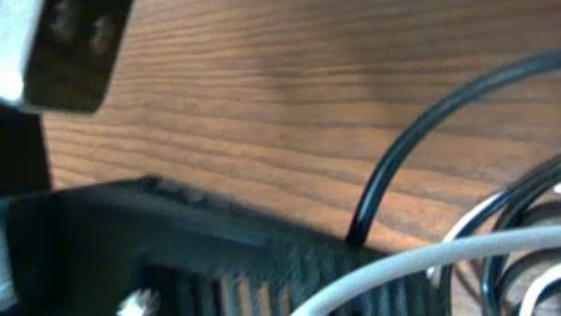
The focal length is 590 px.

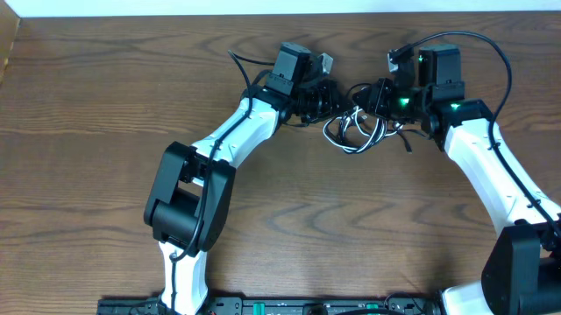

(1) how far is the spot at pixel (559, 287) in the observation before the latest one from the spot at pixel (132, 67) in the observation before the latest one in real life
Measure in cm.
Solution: The segment joining the spot at pixel (132, 67) in the observation before the latest one and the spot at pixel (559, 287) in the observation before the latest one has a length of 31.3cm.
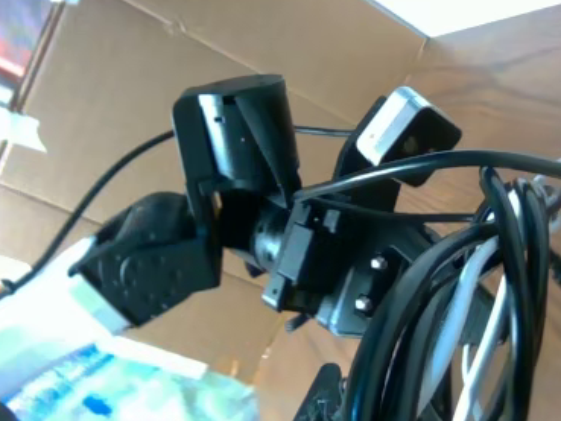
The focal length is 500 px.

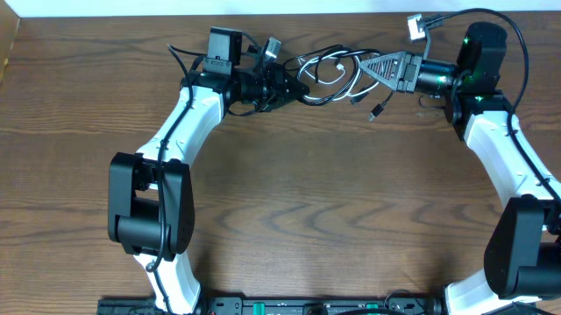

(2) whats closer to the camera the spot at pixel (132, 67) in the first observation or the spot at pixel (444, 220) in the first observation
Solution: Of the spot at pixel (132, 67) in the first observation and the spot at pixel (444, 220) in the first observation, nearest the camera position is the spot at pixel (444, 220) in the first observation.
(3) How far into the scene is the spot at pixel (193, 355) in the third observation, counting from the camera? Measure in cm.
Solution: The photo places the spot at pixel (193, 355) in the third observation at a depth of 106.9cm.
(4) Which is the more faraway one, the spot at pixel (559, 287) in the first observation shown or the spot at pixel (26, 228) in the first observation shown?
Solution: Comparing the spot at pixel (559, 287) in the first observation shown with the spot at pixel (26, 228) in the first observation shown, the object at greater depth is the spot at pixel (559, 287) in the first observation shown.
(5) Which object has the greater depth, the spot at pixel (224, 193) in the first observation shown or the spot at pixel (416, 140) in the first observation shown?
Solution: Comparing the spot at pixel (416, 140) in the first observation shown and the spot at pixel (224, 193) in the first observation shown, the more distant object is the spot at pixel (224, 193) in the first observation shown.
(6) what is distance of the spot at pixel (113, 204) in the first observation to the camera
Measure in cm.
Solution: The camera sees the spot at pixel (113, 204) in the first observation at a depth of 11.7cm.
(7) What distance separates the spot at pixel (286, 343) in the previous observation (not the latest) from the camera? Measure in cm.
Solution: The distance from the camera to the spot at pixel (286, 343) in the previous observation (not the latest) is 96.8cm.
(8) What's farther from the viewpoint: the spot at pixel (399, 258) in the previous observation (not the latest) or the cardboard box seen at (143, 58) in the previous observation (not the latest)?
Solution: Of the pair the spot at pixel (399, 258) in the previous observation (not the latest) and the cardboard box seen at (143, 58) in the previous observation (not the latest), the one farther out is the cardboard box seen at (143, 58) in the previous observation (not the latest).
